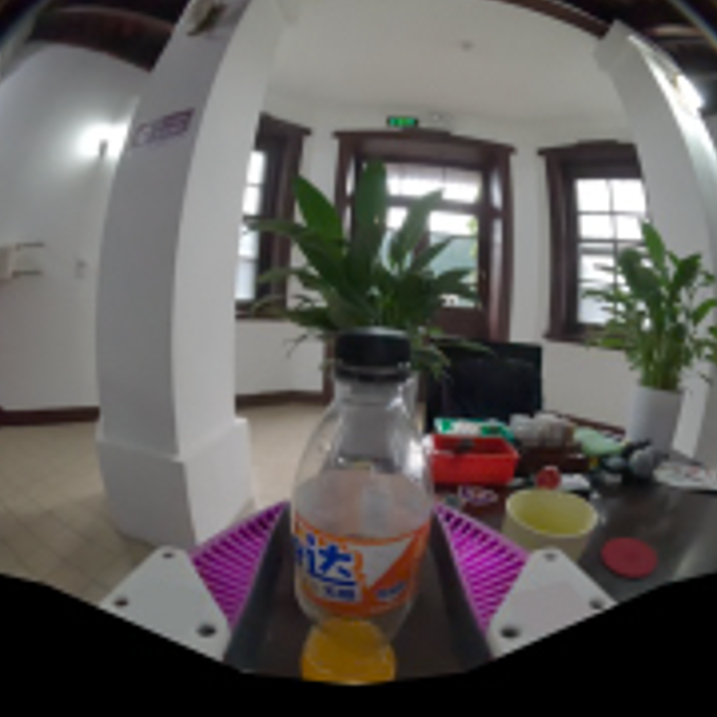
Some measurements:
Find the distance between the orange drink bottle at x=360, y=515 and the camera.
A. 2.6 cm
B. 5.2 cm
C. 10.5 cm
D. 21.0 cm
C
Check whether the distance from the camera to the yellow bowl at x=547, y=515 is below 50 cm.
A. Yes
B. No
A
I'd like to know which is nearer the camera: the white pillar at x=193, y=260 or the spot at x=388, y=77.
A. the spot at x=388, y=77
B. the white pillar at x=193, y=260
B
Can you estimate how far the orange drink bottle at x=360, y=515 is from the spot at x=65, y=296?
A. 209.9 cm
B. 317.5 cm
B
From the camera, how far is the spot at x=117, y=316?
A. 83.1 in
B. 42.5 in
B
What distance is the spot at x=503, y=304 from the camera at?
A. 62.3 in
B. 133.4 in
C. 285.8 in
B
